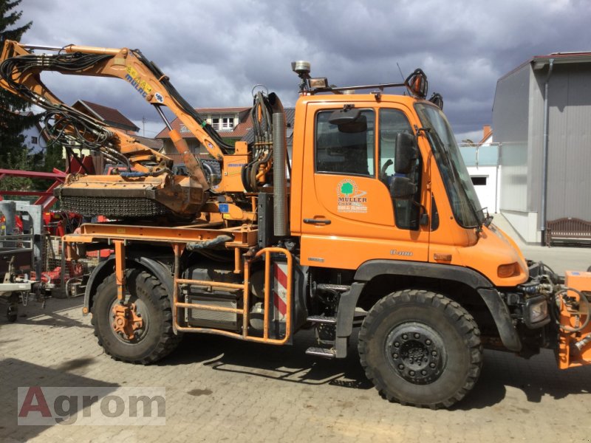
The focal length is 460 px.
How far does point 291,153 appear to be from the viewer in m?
4.73

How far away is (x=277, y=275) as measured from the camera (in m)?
4.69

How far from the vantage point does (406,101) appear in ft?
14.0

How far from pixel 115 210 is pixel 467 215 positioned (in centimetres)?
372

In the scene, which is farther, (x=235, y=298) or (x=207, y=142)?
(x=207, y=142)

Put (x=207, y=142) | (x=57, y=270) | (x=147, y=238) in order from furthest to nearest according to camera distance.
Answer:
1. (x=57, y=270)
2. (x=207, y=142)
3. (x=147, y=238)

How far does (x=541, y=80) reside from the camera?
16656 millimetres

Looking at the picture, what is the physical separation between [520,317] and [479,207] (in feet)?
3.67

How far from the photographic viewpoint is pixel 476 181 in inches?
925

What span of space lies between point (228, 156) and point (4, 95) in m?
20.0

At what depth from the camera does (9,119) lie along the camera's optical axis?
21500 mm

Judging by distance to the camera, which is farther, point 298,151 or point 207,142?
point 207,142

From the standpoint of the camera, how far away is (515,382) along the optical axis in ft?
16.1

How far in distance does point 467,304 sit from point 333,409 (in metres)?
1.64

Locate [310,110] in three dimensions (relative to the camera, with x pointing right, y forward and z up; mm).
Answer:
(149, 4539, 1091)

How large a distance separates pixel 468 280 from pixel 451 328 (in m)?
0.44

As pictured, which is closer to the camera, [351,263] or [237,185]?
[351,263]

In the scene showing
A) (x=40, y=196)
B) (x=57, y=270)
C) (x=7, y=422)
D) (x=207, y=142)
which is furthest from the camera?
(x=40, y=196)

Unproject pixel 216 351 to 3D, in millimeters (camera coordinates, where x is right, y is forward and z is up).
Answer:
(-994, 5844, -1648)

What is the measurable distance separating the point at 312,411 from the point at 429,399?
1.06 m

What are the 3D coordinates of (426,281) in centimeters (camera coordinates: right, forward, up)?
(124, 437, -57)

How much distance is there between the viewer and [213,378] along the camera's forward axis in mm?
5004

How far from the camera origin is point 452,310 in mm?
4047
